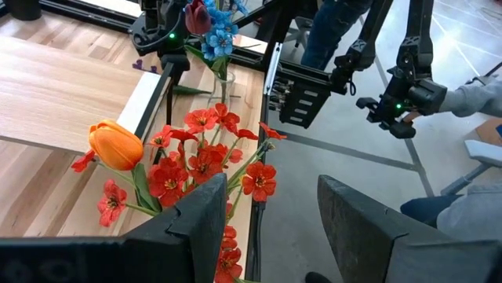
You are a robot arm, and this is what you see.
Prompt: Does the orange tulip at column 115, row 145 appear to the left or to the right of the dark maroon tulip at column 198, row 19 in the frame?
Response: left

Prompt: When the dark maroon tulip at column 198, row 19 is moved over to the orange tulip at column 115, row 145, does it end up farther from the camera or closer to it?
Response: closer

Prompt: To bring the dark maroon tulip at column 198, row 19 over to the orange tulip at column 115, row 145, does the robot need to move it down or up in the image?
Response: down

